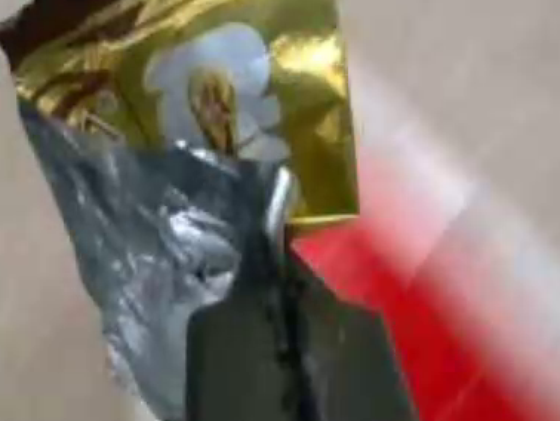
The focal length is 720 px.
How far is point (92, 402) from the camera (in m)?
0.229
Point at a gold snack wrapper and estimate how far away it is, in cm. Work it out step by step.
Pixel: (188, 34)
Edges: (14, 78), (338, 24)
Size in the image = sqrt((338 - 14)**2 + (78 - 24)**2) = 328 px
Actual size ~ 6.1 cm
Depth = focal length * actual size / size in the image = 720 * 6.1 / 328 = 13.4 cm
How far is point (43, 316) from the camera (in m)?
0.240
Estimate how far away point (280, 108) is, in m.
0.130
